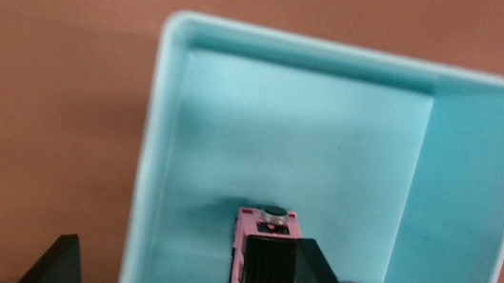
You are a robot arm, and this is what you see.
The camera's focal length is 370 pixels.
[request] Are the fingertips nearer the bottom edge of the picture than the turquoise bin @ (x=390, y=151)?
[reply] Yes.
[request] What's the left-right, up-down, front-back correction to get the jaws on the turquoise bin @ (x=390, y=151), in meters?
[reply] The fingertips need to go 0.166 m right, 0.007 m up and 0.160 m forward.
